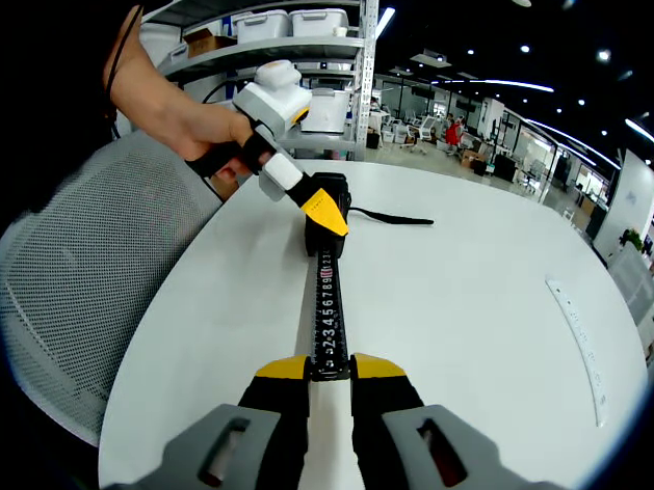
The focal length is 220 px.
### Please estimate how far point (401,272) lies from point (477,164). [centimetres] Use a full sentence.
The distance of point (401,272) from point (477,164) is about 467.6 cm.

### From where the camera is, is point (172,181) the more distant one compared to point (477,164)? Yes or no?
No.

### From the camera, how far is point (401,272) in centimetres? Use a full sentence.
Point (401,272) is at a depth of 24.7 cm.

